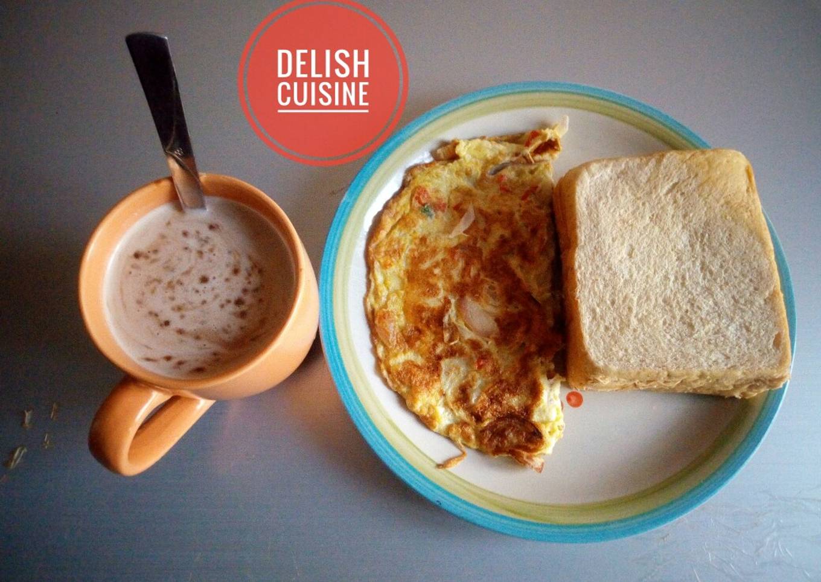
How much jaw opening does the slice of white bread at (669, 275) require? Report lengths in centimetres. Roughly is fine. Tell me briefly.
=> I'd say 12 cm.
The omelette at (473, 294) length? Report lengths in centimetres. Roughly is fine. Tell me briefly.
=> About 17 cm.
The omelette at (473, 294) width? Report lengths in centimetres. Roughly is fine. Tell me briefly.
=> Something like 11 cm.
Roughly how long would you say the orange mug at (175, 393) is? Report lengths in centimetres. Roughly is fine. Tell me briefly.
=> Around 13 cm long.
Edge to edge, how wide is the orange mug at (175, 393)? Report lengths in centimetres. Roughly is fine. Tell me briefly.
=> About 9 cm across.
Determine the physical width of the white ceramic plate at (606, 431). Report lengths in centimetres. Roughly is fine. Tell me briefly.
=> About 25 cm, judging by the image.
